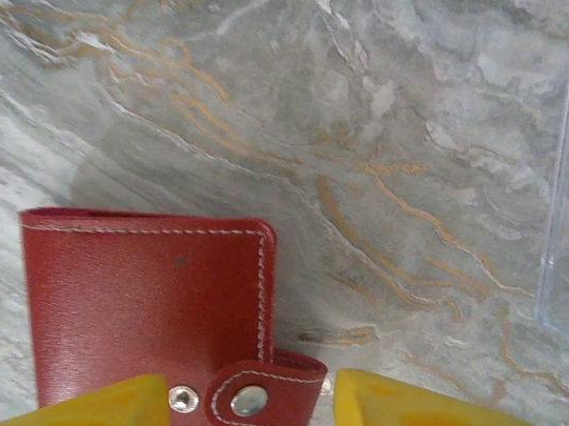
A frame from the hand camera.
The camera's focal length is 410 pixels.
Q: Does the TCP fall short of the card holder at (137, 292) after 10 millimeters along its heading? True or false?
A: true
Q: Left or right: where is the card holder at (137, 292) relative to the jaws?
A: left
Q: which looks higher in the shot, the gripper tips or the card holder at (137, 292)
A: The card holder at (137, 292) is higher in the shot.
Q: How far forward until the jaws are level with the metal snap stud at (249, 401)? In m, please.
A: 0.010 meters from the fingertips.
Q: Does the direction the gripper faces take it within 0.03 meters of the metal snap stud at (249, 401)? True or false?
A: true
